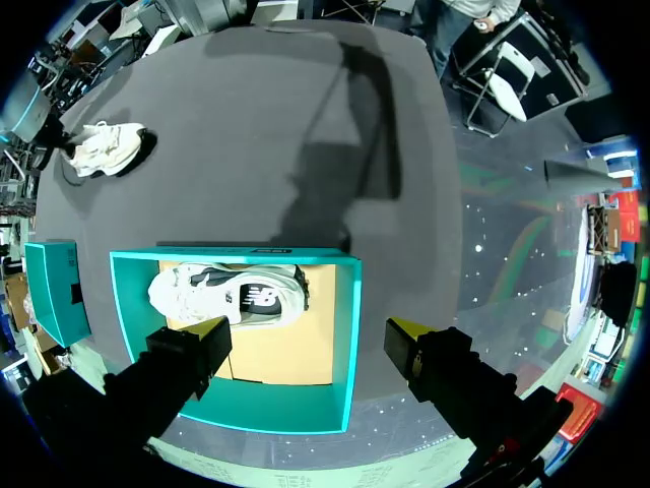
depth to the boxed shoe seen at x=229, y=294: 27.3 cm.
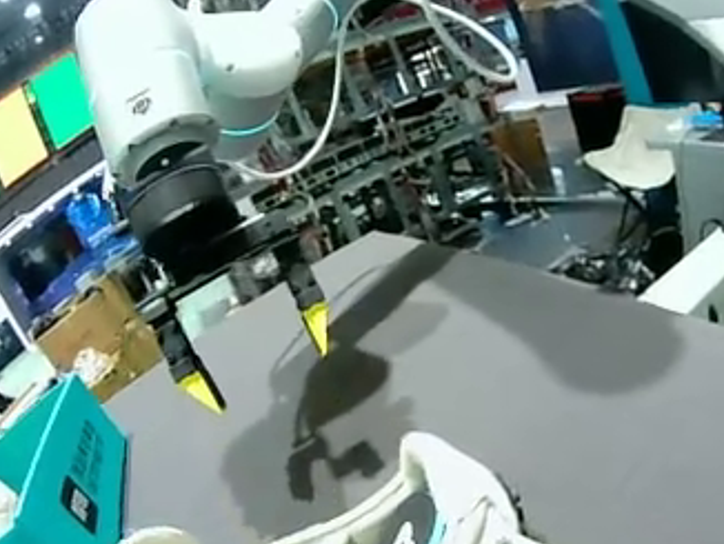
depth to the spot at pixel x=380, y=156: 254.5 cm.
